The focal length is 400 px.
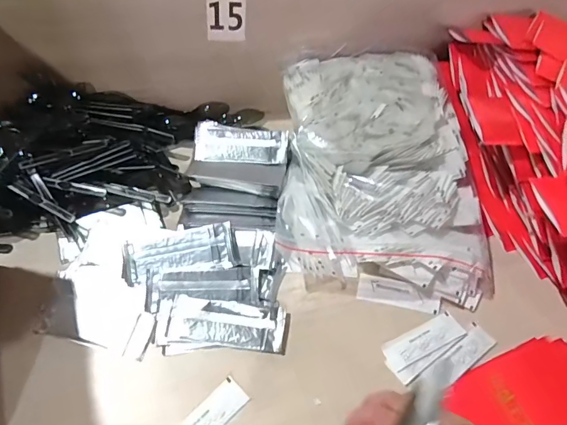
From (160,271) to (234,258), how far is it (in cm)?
8.4

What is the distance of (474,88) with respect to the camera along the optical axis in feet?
1.724

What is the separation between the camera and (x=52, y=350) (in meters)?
0.410

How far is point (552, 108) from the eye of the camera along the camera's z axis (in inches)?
18.50

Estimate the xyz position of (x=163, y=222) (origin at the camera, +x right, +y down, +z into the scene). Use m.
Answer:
(-0.154, 0.012, 0.510)

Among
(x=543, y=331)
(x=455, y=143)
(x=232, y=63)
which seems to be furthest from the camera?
(x=232, y=63)

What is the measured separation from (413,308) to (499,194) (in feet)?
0.684

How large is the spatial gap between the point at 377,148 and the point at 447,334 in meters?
0.227

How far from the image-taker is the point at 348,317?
0.446 metres

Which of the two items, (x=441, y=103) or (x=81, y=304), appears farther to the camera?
(x=441, y=103)

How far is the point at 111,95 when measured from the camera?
0.565 m

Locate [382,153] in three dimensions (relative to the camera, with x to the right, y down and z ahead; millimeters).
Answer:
(122, -73, 488)

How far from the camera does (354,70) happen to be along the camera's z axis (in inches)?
21.88

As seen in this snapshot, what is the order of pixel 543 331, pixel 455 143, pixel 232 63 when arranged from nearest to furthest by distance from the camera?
pixel 543 331
pixel 455 143
pixel 232 63

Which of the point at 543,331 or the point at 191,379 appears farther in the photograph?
the point at 543,331

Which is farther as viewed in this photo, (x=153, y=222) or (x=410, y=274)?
(x=153, y=222)

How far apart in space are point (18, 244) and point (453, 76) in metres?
0.613

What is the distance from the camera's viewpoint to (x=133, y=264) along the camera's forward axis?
448 millimetres

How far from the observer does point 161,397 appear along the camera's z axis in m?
0.389

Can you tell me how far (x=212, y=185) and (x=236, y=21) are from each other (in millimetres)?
214

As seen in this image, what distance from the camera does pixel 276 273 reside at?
46.4 cm

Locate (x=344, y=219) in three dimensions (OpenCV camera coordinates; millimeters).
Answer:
(72, 9, 471)

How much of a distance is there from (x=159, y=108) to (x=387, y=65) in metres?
0.339
